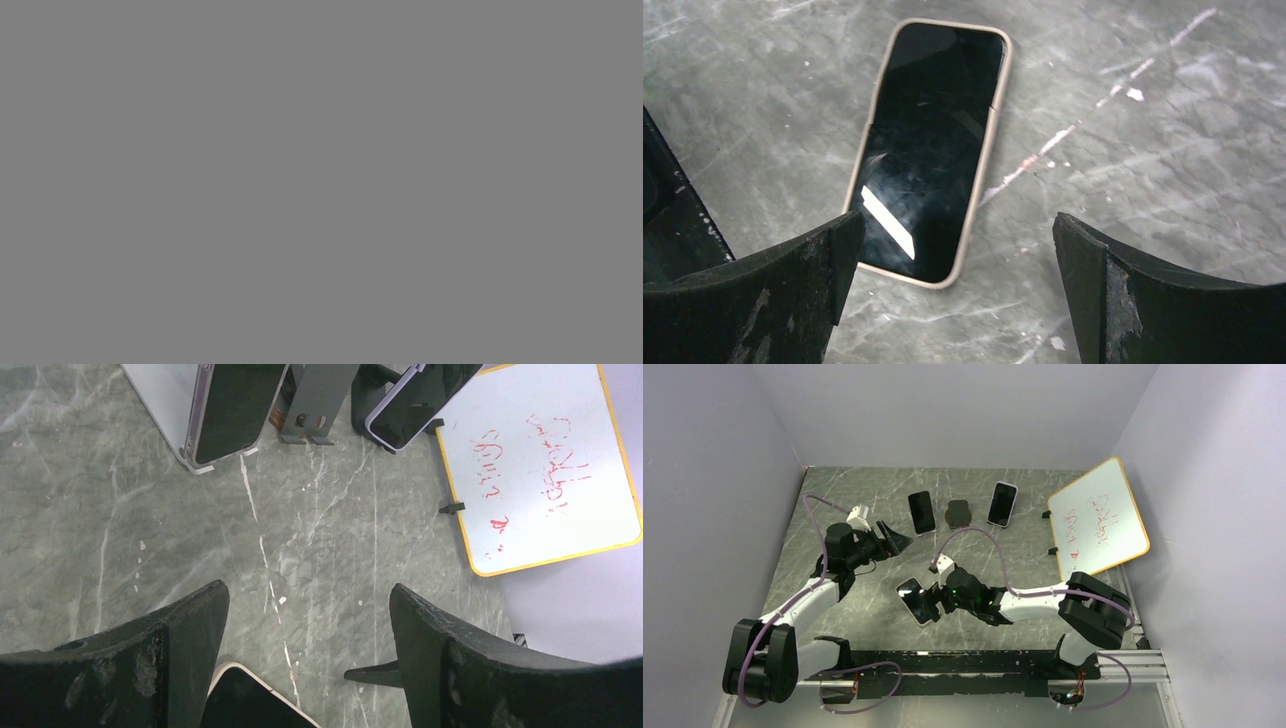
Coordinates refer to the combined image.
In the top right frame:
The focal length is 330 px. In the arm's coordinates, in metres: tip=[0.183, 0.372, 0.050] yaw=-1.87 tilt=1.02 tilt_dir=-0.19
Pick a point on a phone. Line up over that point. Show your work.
Phone: at (935, 152)
Spot straight below the gripper: (969, 223)
Offset right in the image ≈ -0.020 m
Offset up in the image ≈ 0.040 m
Image right, in the arm's axes = (cos(yaw), sin(yaw)) = (cos(-1.87), sin(-1.87)) = (-0.295, -0.956)
Image up, in the arm's axes = (-sin(yaw), cos(yaw)) = (0.956, -0.295)
Move = offset right × image right + offset up × image up = -0.020 × (-0.295, -0.956) + 0.040 × (0.956, -0.295) = (0.044, 0.007) m
Goal = tip + move = (0.183, 0.372) + (0.044, 0.007) = (0.227, 0.379) m
Distance to move = √(0.044² + 0.007²) = 0.045 m
Already lined up (within 0.02 m)? 0.045 ≥ 0.02, so no
